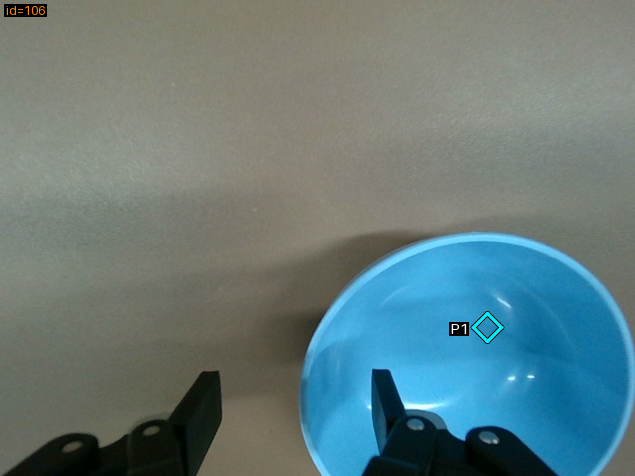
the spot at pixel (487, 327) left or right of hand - Right
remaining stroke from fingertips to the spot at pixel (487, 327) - 3.0 centimetres
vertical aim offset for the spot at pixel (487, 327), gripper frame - Up: 1.7 centimetres
